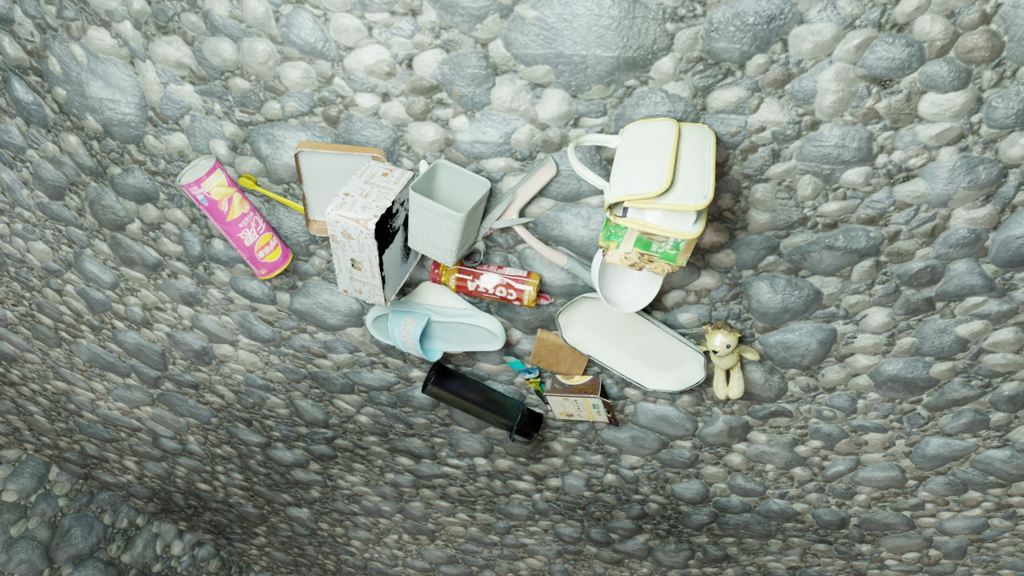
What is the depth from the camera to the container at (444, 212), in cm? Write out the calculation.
Opposite edges: (463, 167), (423, 254)
Physical span across the view ≈ 13.6 cm
Span in pixels = √((463 − 423)² + (254 − 167)²) = 96 px
Focal length ≈ 730 px
Depth = focal length × physical span / span in pixels = 730 × 13.6 / 96 = 103.4 cm
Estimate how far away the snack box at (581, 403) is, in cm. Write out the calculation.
Opposite edges: (544, 395), (610, 402)
Physical span across the view ≈ 12.3 cm
Span in pixels = √((610 − 544)² + (402 − 395)²) = 66 px
Depth = focal length × physical span / span in pixels = 730 × 12.3 / 66 = 136.0 cm
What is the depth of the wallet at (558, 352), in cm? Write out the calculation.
Opposite edges: (533, 346), (588, 361)
Physical span across the view ≈ 10.2 cm
Span in pixels = √((588 − 533)² + (361 − 346)²) = 57 px
Depth = focal length × physical span / span in pixels = 730 × 10.2 / 57 = 130.6 cm
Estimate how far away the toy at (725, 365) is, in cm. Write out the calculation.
Opposite edges: (722, 321), (722, 400)
Physical span across the view ≈ 12.7 cm
Span in pixels = 400 − 321 = 79 px
Depth = focal length × physical span / span in pixels = 730 × 12.7 / 79 = 117.4 cm
